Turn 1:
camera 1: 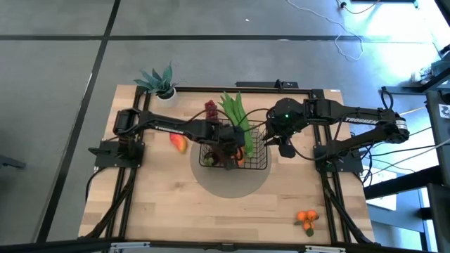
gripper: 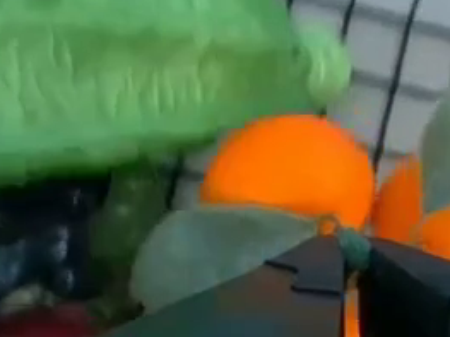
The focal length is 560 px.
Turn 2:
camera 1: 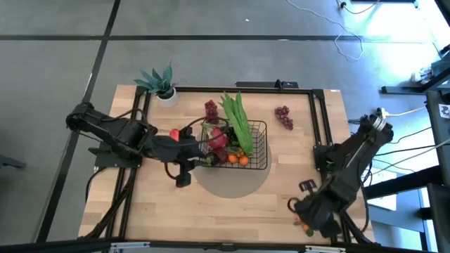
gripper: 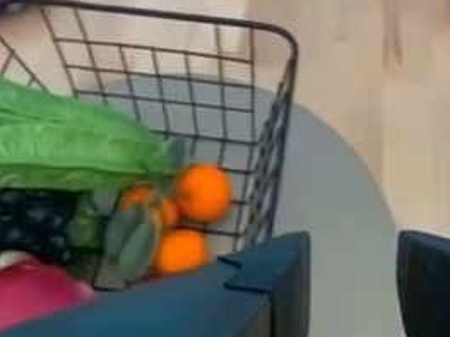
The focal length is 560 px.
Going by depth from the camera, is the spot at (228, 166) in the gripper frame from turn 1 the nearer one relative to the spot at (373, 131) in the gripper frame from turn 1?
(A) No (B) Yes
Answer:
(B) Yes
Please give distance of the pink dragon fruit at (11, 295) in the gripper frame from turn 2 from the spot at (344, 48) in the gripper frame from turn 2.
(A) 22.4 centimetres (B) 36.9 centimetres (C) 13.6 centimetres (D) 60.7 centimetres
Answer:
(B) 36.9 centimetres
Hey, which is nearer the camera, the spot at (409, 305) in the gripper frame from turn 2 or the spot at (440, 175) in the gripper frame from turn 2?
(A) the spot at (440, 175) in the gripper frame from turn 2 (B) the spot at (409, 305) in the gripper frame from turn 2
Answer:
(B) the spot at (409, 305) in the gripper frame from turn 2
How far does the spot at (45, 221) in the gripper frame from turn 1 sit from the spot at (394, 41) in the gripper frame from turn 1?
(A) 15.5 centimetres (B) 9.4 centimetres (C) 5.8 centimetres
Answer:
(A) 15.5 centimetres
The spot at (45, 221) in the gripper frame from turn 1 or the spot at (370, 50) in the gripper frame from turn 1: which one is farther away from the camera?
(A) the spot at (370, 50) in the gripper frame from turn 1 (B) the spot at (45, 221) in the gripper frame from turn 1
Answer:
(A) the spot at (370, 50) in the gripper frame from turn 1
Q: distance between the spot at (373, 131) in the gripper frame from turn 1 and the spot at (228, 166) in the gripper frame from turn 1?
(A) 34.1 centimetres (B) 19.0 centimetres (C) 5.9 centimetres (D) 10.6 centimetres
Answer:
(D) 10.6 centimetres
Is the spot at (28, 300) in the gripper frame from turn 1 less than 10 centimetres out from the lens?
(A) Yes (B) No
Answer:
(B) No
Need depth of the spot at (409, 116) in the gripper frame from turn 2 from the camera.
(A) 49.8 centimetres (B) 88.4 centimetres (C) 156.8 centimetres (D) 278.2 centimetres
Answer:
(A) 49.8 centimetres
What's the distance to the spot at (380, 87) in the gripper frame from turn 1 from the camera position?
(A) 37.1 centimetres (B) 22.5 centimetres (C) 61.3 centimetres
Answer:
(B) 22.5 centimetres
